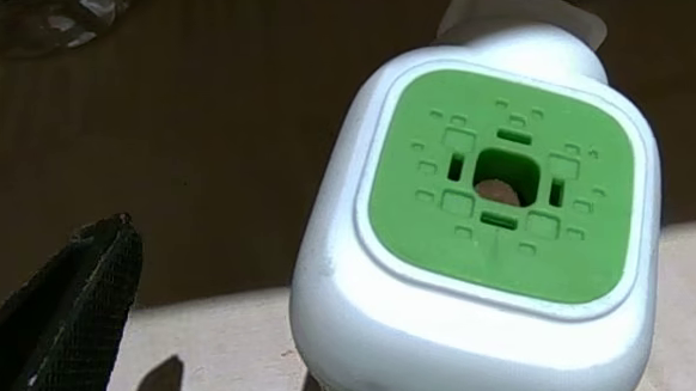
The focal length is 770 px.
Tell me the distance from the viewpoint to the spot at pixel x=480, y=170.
117 mm
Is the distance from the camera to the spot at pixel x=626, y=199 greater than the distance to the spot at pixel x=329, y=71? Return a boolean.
False
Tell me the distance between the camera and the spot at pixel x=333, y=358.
105 mm
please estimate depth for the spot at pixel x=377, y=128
115 mm
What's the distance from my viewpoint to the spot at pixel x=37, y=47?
223 mm
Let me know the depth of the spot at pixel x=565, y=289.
102 mm
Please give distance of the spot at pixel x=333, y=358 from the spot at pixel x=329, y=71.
134 mm
